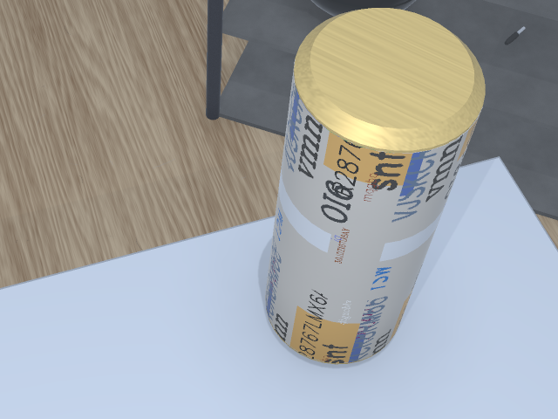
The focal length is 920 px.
(1) the point at (x=279, y=147) further than 0.6 meters from cam
Return a boolean.
Solution: True
(2) Okay, the point at (x=156, y=201) versus the can at (x=365, y=175): which one's closer to the camera?
Solution: can at (x=365, y=175)
(3) What is the depth value of the point at (x=2, y=138)? Give it in meters. Digits only.
Solution: 1.25
(4) which is nearer, the point at (x=114, y=113) or the point at (x=418, y=139)
Solution: point at (x=418, y=139)
(5) What is the direct line distance between the can at (x=365, y=175) and the point at (x=156, y=201)? Give it in meters. Digits only.
Solution: 0.98
(6) How far from the camera would you say the point at (x=485, y=118) is? Give it in meters. Digits only.
Solution: 1.33
(7) the depth at the point at (x=392, y=230)? Give it in meters. Digits only.
Solution: 0.27
